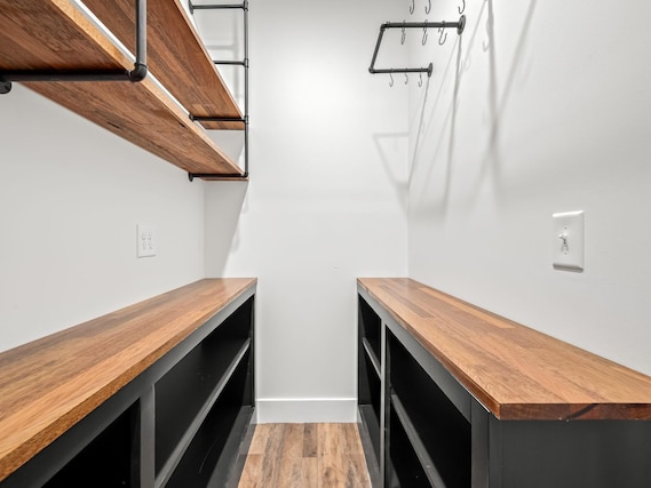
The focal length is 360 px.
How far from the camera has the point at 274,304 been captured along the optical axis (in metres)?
2.02

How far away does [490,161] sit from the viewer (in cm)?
109

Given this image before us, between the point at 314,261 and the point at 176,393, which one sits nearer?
the point at 176,393

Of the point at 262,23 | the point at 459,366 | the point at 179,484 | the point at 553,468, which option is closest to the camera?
the point at 553,468

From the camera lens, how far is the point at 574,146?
746 mm

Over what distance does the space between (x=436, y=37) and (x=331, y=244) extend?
1098 millimetres

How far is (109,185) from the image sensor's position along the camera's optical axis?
1088 mm

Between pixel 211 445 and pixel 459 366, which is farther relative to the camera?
pixel 211 445

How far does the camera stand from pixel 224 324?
6.21ft

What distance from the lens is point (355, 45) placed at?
202 cm

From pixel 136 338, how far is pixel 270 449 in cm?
124

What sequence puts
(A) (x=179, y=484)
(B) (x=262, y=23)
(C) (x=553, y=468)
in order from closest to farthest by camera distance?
(C) (x=553, y=468)
(A) (x=179, y=484)
(B) (x=262, y=23)

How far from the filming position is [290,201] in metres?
2.01

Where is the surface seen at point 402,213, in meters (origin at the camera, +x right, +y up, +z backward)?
(0.43, 0.17, -2.04)

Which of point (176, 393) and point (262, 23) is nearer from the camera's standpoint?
point (176, 393)

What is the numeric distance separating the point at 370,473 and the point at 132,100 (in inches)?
62.6

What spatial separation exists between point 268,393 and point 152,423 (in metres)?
1.41

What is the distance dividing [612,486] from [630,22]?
715 millimetres

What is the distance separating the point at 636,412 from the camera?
18.7 inches

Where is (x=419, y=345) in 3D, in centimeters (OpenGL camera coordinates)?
(21, -23, -83)

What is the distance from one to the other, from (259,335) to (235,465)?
0.68 meters

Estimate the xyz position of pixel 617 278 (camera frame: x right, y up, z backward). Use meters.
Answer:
(0.50, -0.06, -0.64)

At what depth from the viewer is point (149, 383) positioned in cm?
68
